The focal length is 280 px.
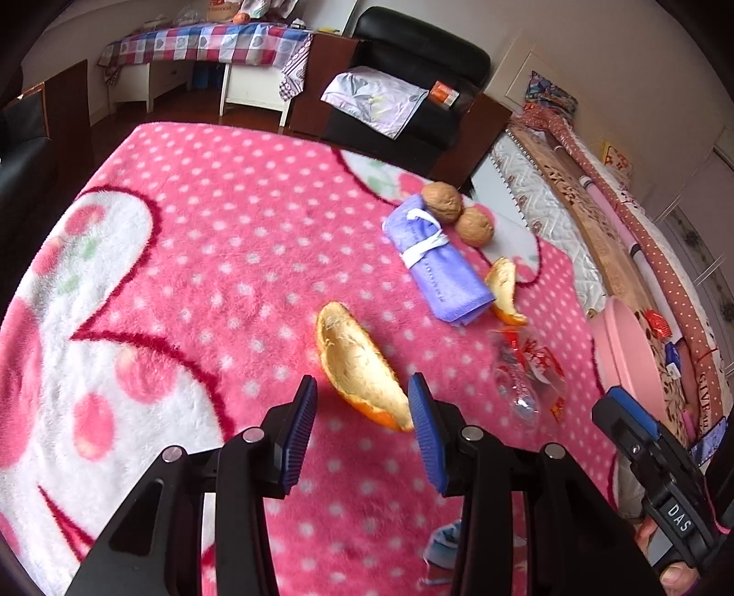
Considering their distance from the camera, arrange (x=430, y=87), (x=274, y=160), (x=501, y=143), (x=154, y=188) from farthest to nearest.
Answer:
(x=430, y=87) → (x=501, y=143) → (x=274, y=160) → (x=154, y=188)

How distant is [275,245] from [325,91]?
1.172 metres

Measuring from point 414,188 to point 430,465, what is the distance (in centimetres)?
22.1

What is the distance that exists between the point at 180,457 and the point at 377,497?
0.297 feet

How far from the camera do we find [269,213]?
17.2cm

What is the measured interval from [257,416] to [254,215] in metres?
0.124

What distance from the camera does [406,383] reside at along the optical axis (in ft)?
0.490

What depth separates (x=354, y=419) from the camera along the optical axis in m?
0.129

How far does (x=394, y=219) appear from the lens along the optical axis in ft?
0.630

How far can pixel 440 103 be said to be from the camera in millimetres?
1094

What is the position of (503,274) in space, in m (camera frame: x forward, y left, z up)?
(0.212, -0.114, 0.030)

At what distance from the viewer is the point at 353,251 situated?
0.593ft

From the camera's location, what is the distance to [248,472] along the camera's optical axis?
60mm

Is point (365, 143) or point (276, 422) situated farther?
point (365, 143)

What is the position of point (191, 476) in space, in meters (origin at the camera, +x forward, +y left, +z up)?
(0.060, 0.050, -0.047)

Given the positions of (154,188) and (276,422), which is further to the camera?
(154,188)

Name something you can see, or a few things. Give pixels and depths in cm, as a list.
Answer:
- small blue-white wrapper (442,545): 8.7 cm
- large orange peel (360,367): 13.9 cm
- rolled purple cloth (435,261): 17.1 cm

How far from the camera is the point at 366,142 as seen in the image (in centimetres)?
112.7
